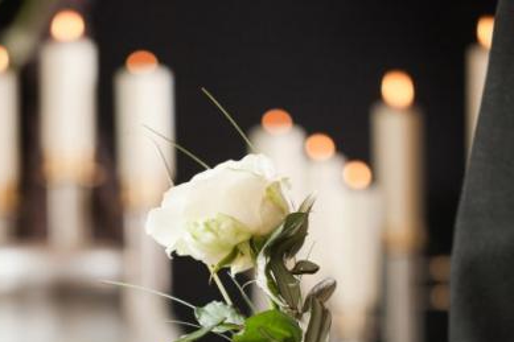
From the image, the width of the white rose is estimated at 0.08 m.
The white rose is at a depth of 1.39 m.
